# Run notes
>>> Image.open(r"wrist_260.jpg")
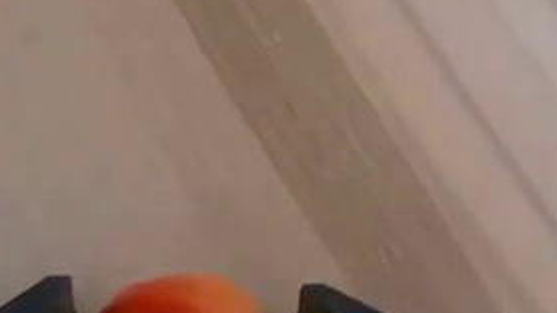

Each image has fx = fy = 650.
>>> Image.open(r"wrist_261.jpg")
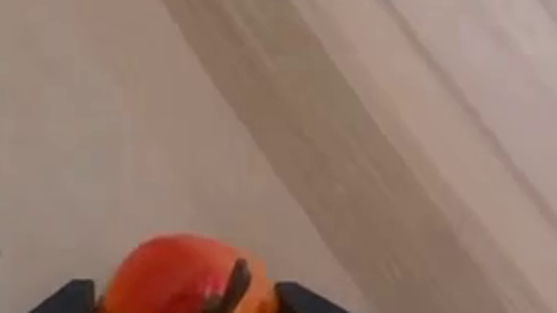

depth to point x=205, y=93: 13.7 cm.
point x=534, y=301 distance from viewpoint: 14.5 cm.
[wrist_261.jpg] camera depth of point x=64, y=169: 12.0 cm.
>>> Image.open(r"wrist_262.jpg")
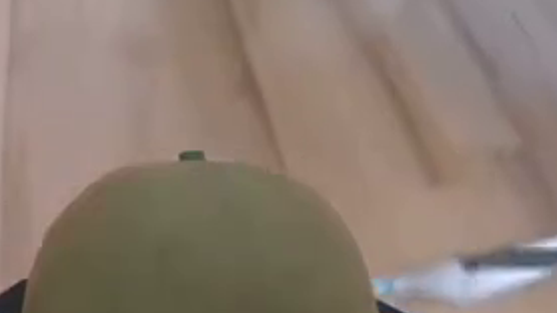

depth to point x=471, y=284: 30.7 cm.
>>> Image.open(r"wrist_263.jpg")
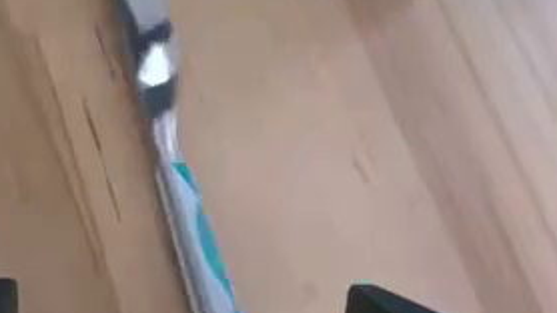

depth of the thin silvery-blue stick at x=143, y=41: 16.1 cm.
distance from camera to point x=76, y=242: 13.0 cm.
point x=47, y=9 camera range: 14.7 cm.
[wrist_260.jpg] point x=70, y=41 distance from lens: 11.3 cm.
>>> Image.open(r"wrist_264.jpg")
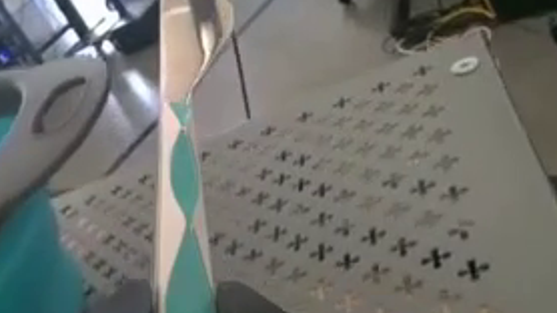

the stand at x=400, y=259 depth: 18.4 cm.
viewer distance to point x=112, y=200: 28.9 cm.
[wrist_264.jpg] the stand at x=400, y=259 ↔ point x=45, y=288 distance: 10.2 cm.
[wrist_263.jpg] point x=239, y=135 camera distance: 16.9 cm.
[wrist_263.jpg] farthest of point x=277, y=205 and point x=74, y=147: Point x=277, y=205.
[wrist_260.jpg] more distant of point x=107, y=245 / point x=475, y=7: Point x=475, y=7.
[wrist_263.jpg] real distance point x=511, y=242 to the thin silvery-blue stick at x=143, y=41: 13.4 cm.
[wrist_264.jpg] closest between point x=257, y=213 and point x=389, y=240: Point x=389, y=240.
